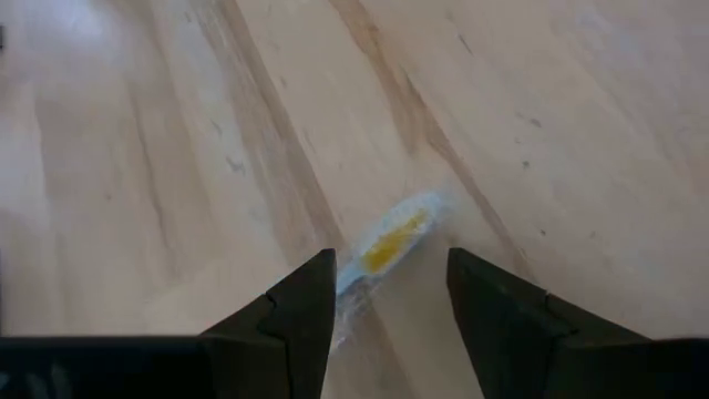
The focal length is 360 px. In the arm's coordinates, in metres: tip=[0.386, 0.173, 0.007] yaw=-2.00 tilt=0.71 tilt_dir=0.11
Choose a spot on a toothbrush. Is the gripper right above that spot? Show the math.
Toothbrush: pixel (407, 223)
Spot straight below the gripper: (400, 264)
Offset right in the image ~ 0.003 m
Offset up in the image ~ 0.013 m
Image right, in the arm's axes = (cos(yaw), sin(yaw)) = (cos(-2.00), sin(-2.00)) = (-0.416, -0.909)
Image up, in the arm's axes = (-sin(yaw), cos(yaw)) = (0.909, -0.416)
Move = offset right * image right + offset up * image up = 0.003 * (-0.416, -0.909) + 0.013 * (0.909, -0.416) = (0.011, -0.008) m
New position = tip + move = (0.386, 0.173) + (0.011, -0.008) = (0.397, 0.165) m
Distance to move = sqrt(0.011**2 + (-0.008)**2) = 0.014 m
Lined up (within 0.02 m)? 0.014 < 0.02, so yes
